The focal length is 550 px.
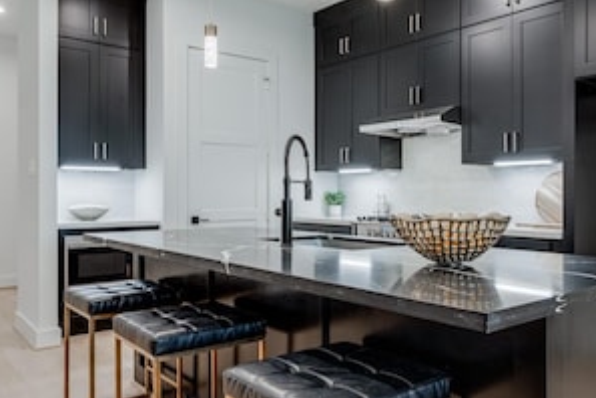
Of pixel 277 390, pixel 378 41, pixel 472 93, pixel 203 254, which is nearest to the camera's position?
pixel 277 390

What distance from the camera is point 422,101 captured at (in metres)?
4.38

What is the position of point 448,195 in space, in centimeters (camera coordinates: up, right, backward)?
(3, 131, -461)

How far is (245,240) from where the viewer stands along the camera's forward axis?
2.54 meters

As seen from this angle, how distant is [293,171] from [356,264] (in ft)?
12.2

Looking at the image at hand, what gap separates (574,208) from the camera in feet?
10.2

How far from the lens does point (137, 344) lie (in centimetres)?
203

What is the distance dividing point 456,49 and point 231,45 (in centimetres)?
206

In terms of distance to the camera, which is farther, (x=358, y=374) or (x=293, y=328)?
(x=293, y=328)

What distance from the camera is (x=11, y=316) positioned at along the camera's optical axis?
17.2 ft

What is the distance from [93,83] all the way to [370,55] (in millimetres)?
2370

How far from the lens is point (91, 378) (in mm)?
2472

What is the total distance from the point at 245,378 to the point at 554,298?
78cm

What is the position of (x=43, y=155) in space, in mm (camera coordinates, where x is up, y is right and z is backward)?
(317, -1834, -4221)

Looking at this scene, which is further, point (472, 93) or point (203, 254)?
point (472, 93)

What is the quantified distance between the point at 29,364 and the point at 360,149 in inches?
121

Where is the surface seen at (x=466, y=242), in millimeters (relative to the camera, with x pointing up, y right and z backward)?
(-123, 488, -1528)

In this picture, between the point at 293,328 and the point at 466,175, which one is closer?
the point at 293,328

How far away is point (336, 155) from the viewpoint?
17.5 ft

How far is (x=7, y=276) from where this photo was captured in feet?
22.3

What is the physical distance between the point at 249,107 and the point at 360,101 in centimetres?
103

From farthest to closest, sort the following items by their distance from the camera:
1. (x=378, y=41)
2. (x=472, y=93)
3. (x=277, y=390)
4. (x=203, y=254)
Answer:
1. (x=378, y=41)
2. (x=472, y=93)
3. (x=203, y=254)
4. (x=277, y=390)

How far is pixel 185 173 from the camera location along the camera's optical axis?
15.7 feet
